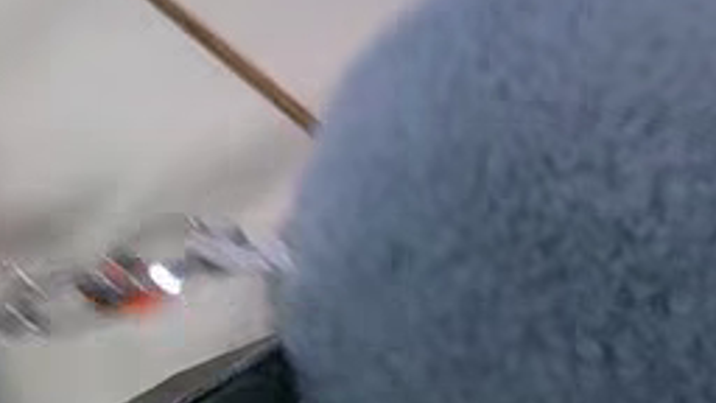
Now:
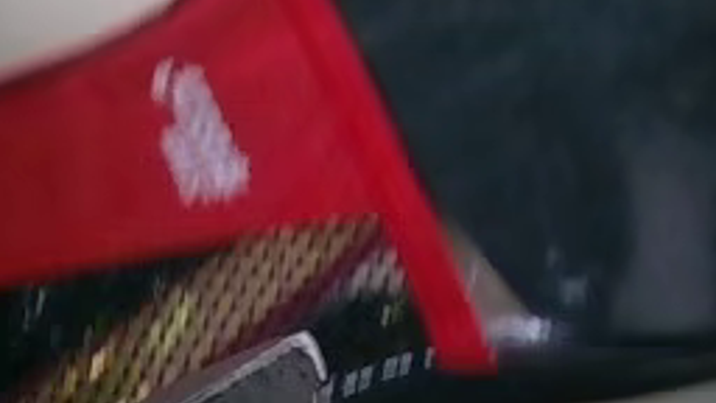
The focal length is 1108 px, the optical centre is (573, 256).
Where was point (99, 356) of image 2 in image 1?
out of view
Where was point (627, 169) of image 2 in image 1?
out of view
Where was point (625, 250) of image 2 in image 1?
out of view
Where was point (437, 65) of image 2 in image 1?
out of view
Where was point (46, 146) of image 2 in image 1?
out of view
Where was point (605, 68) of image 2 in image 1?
out of view
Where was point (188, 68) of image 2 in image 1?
out of view
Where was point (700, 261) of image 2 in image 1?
out of view
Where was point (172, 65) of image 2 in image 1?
out of view
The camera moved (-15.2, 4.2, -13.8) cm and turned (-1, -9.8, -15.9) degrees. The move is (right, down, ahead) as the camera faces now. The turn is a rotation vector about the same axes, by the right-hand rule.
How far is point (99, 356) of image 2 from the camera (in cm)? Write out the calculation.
Match in image 1: out of view, so can't triangulate
Depth ≈ 24.9 cm
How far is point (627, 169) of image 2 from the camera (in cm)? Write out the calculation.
Match in image 1: out of view, so can't triangulate
Depth ≈ 26.1 cm
